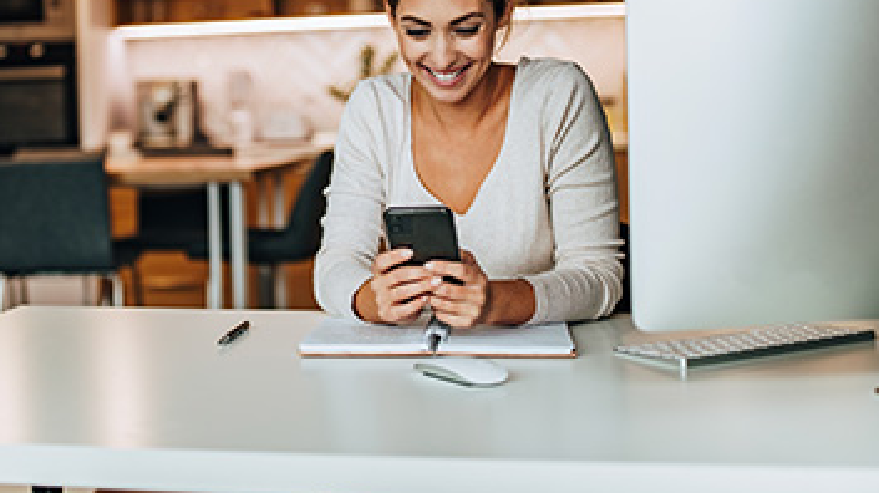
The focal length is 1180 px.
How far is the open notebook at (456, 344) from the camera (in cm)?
122.9
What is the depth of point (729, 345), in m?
1.16
